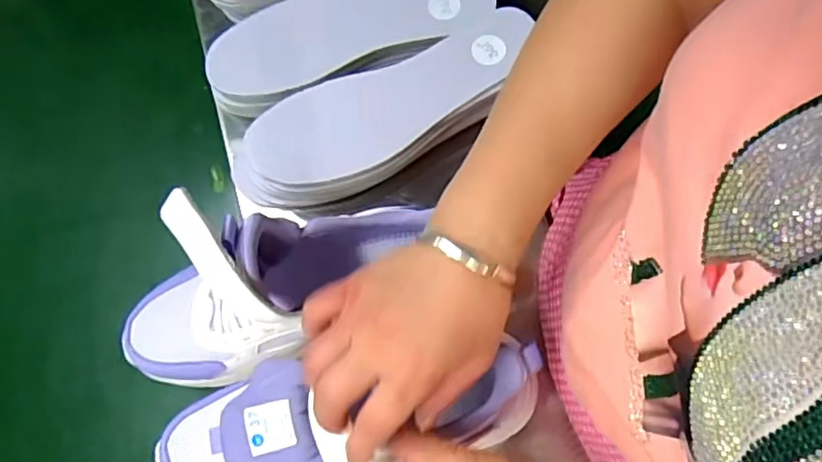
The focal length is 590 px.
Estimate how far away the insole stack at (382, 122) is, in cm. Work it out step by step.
Edge pixels: (231, 166), (523, 44)
Physical span ≈ 24.3 cm
Apparent span = sqrt((523 - 231)^2 + (166 - 44)^2) = 316 px
Depth = focal length * physical span / apparent span = 590 * 24.3 / 316 = 45.4 cm
